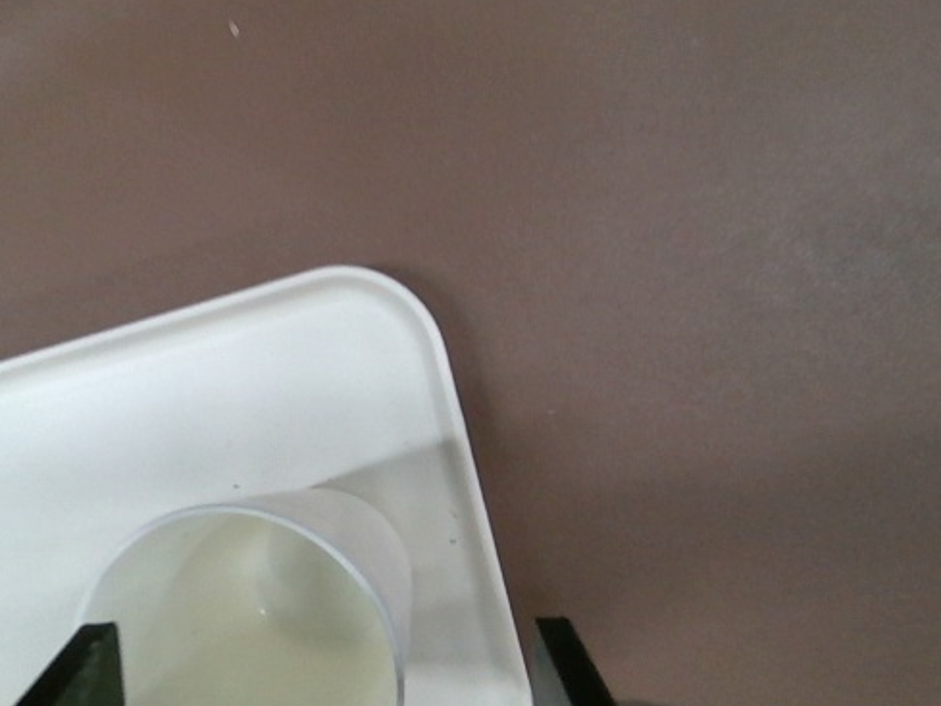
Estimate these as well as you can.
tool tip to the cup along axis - 7.4 centimeters
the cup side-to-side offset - left 2.6 centimeters
